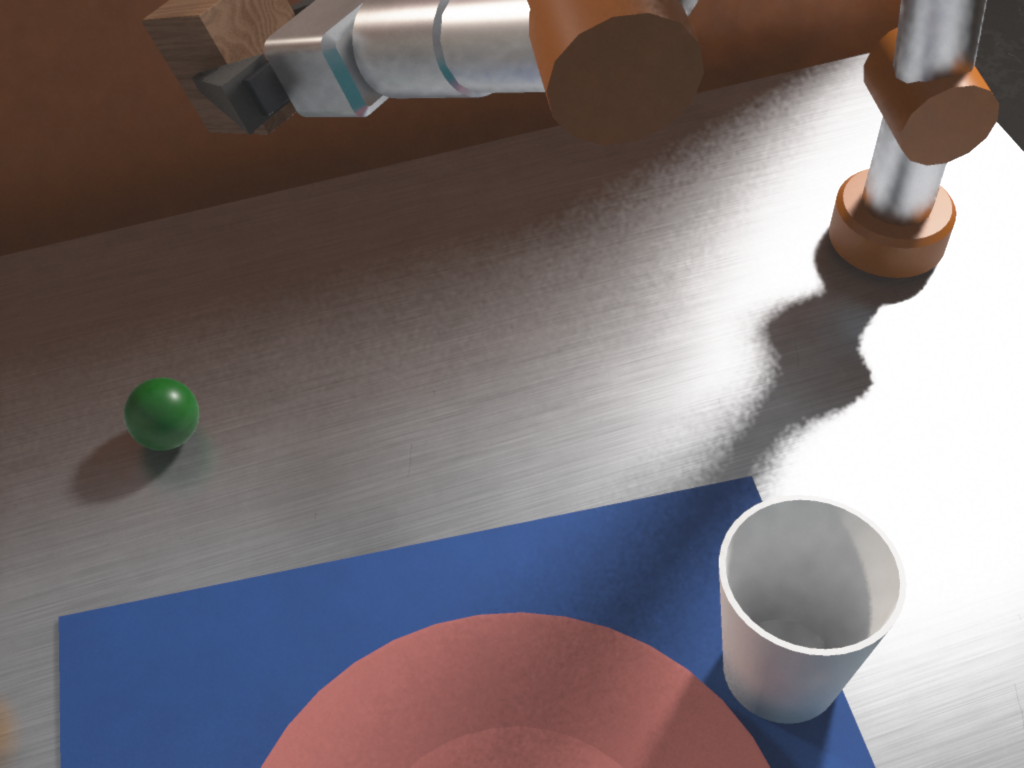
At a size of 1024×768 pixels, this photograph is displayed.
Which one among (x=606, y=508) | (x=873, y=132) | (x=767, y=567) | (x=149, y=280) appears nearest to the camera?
(x=767, y=567)

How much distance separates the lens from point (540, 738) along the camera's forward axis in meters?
0.652

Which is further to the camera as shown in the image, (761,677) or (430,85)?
(761,677)

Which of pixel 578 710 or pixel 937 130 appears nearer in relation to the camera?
pixel 578 710

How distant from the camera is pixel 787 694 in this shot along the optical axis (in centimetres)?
62.3

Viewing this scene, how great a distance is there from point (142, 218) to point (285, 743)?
1.507ft

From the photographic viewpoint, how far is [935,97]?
74.3 centimetres

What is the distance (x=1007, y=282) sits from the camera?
2.797 ft

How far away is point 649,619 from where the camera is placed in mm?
698

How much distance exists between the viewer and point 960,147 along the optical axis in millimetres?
778

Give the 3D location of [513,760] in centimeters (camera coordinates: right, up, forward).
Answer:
(0.1, -18.6, 64.5)

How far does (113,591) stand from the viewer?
0.716 meters

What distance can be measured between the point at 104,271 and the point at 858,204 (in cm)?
50.0

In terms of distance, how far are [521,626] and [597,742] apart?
0.229 ft

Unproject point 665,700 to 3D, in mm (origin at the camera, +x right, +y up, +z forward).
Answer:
(77, -158, 651)

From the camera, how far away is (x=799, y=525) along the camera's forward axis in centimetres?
64.0

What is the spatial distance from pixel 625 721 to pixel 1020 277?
1.372ft
